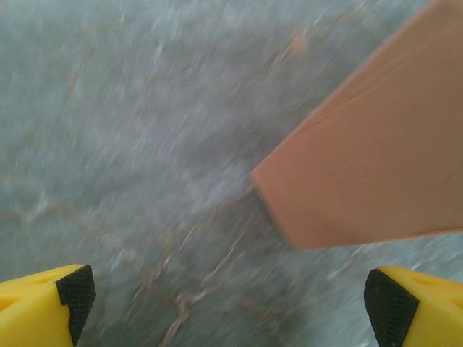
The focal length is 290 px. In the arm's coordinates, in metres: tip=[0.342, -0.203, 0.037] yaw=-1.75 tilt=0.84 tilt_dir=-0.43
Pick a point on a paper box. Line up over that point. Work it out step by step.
Paper box: pixel (369, 171)
Going straight down, the gripper lands at: (216, 279)
Offset right in the picture ~ 0.026 m
Offset up in the picture ~ 0.025 m
Picture right, in the arm's axes = (cos(yaw), sin(yaw)) = (cos(-1.75), sin(-1.75)) = (-0.178, -0.984)
Picture up, in the arm's axes = (-sin(yaw), cos(yaw)) = (0.984, -0.178)
Move = offset right * picture right + offset up * picture up = 0.026 * (-0.178, -0.984) + 0.025 * (0.984, -0.178) = (0.020, -0.030) m
New position = tip + move = (0.342, -0.203) + (0.020, -0.030) = (0.362, -0.233) m
Length of the move = sqrt(0.020**2 + (-0.030)**2) = 0.036 m
Lined up before moving (within 0.02 m)? 0.036 >= 0.02, so no
